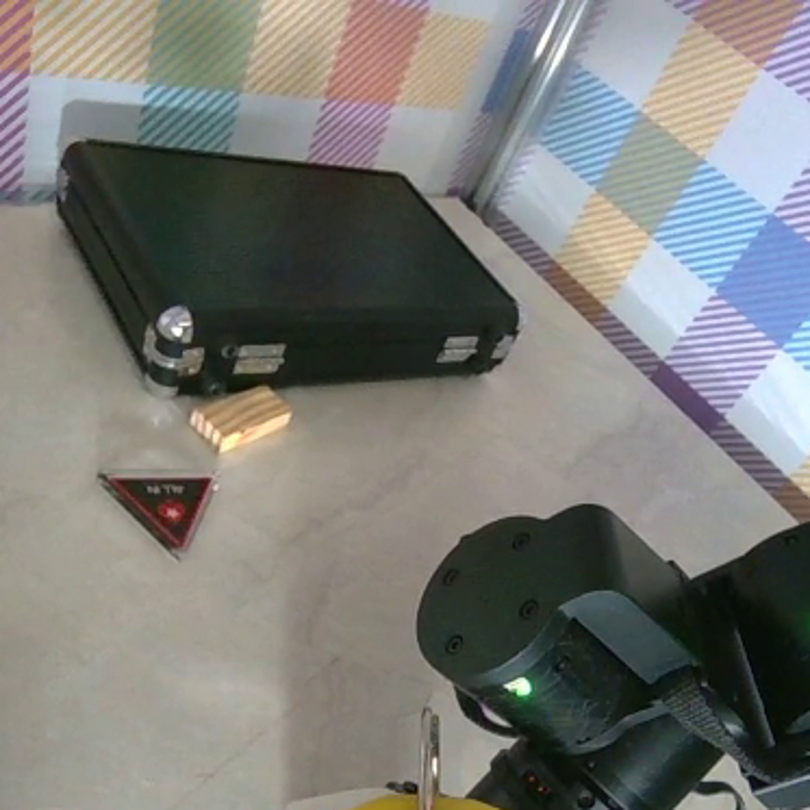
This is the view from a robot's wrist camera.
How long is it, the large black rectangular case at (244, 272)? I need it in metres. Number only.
0.296
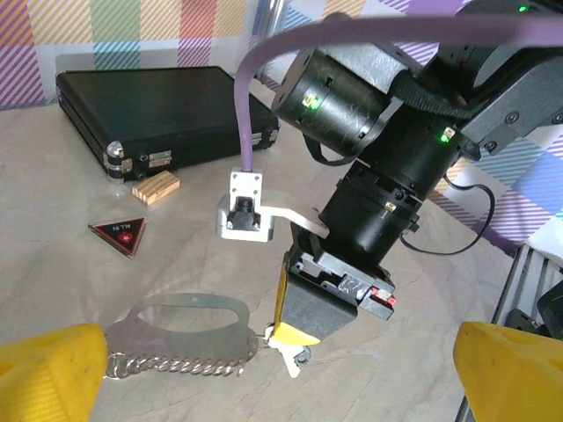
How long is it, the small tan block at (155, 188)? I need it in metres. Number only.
0.061
